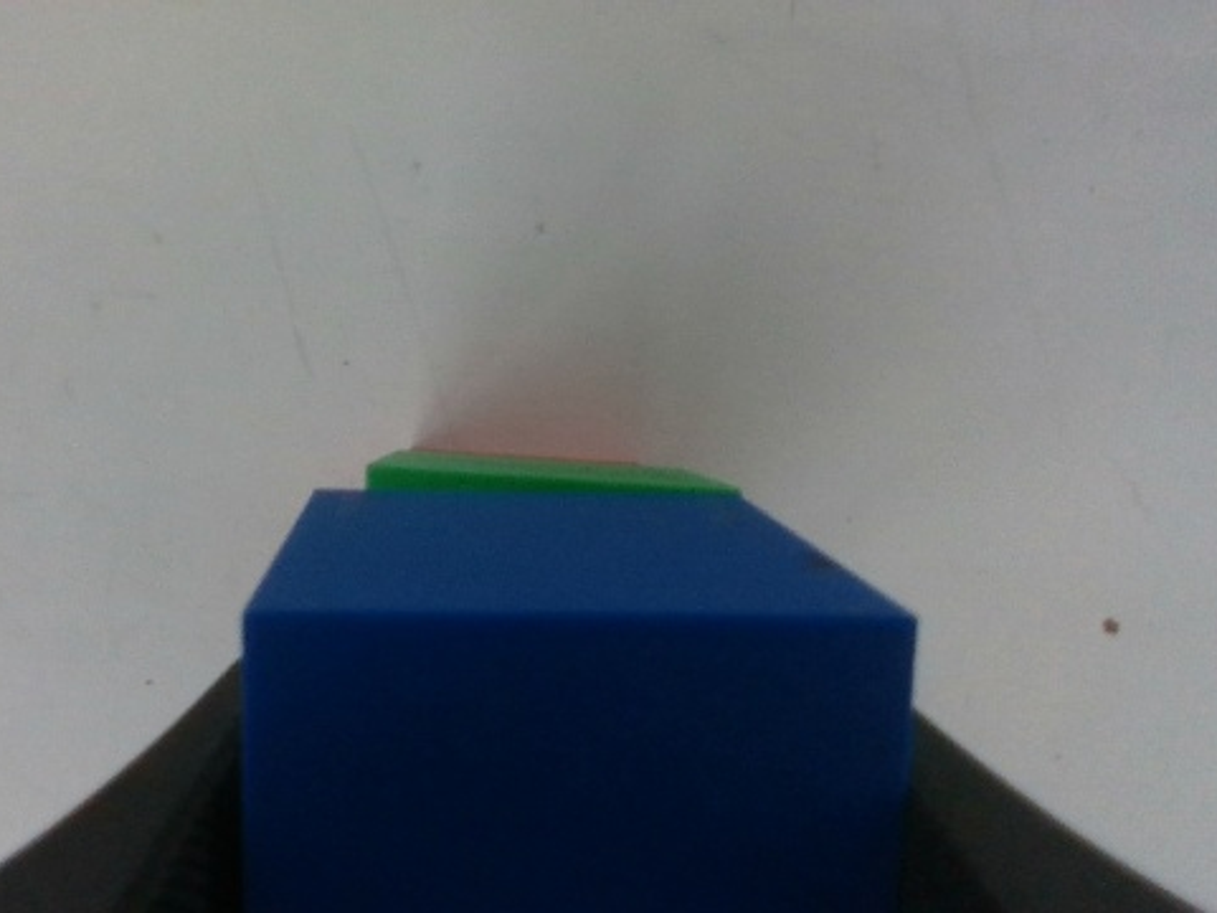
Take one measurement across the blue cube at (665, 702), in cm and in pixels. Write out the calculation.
Actual size ≈ 6.0 cm
Edge pixels: (244, 702), (908, 702)
Apparent size = 908 - 244 = 664 px
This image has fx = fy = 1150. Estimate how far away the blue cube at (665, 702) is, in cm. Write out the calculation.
Distance = focal length × actual size / apparent size = 1150 × 6.0 / 664 = 10.4 cm
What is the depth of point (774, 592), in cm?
12.2
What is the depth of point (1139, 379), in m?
0.252
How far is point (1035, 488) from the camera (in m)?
0.253
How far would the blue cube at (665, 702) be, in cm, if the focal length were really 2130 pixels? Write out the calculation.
Distance = focal length × actual size / apparent size = 2130 × 6.0 / 664 = 19.2 cm
